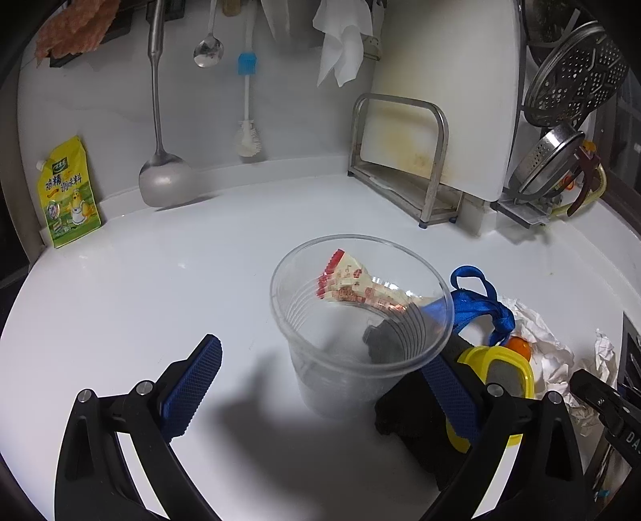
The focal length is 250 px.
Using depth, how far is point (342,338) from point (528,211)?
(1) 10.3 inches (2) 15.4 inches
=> 2
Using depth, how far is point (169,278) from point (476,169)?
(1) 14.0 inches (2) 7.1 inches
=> 1
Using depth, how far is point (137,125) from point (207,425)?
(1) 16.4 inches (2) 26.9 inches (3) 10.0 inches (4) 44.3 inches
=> 1
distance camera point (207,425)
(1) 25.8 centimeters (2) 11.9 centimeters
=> 2
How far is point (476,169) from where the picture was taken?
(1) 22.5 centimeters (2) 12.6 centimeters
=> 1
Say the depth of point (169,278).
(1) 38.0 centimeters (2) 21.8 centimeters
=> 2
